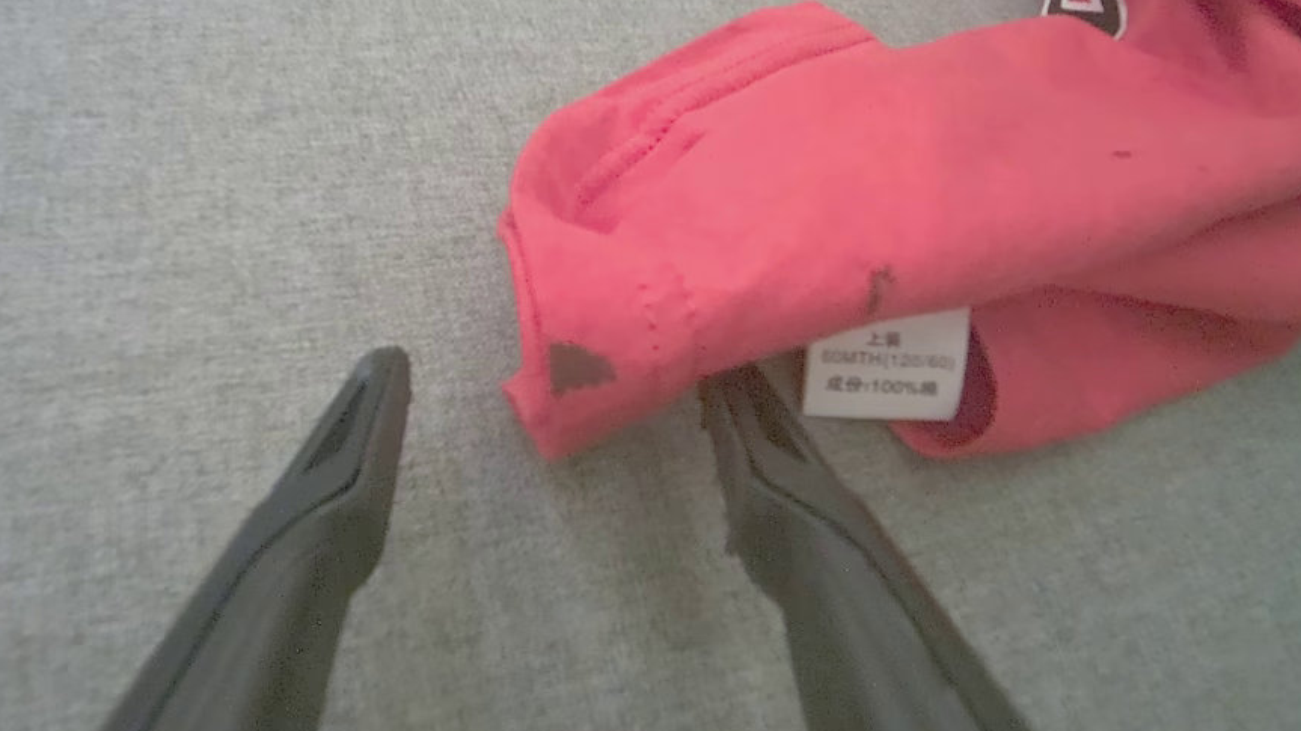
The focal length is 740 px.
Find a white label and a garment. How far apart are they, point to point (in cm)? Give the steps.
White label: pixel (888, 367), depth ~ 12.3 cm
Garment: pixel (1116, 171), depth ~ 11.9 cm
Offset across the image ~ 4.9 cm
Depth offset = 12.3 - 11.9 = 0.4 cm
Total distance = sqrt(offset across the image**2 + depth offset**2) = sqrt(4.9**2 + 0.4**2) = 4.9 cm
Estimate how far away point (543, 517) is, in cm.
11.1
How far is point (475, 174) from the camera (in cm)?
14.2
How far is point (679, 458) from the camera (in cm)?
12.0
